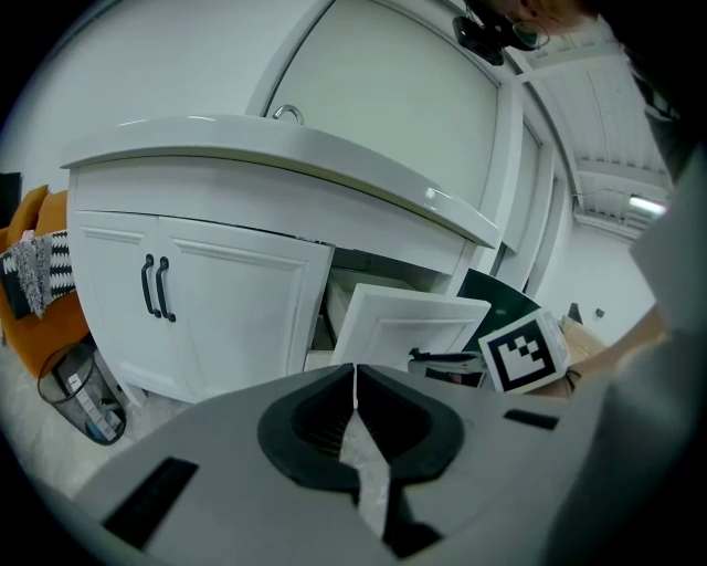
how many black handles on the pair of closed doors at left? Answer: There are two black handles on them.
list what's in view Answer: white cabinet, faucet, wire bin, orange seat, patterned fabric, marker cube, gripper, part of a person
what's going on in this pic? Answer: A wrist or hand-held gripper camera faces a white counter cabinet with a drawer pulled open, with a second gripper carrying a black and white marker at the drawer handle and part of a person at the right edge.
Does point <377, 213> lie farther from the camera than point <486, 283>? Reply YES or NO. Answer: NO
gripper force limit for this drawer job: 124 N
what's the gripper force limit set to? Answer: The gripper force limit is 124 N.
